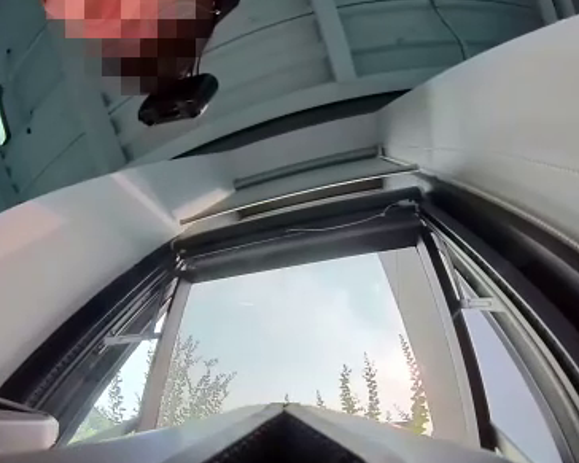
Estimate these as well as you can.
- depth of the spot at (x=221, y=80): 1.49 metres
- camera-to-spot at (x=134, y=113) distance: 1.64 metres
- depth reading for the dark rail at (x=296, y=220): 0.61 metres
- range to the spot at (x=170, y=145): 1.46 metres
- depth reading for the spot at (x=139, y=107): 1.61 metres
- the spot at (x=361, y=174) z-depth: 0.68 metres
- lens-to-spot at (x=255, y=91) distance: 1.49 metres
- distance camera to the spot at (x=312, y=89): 1.24 metres
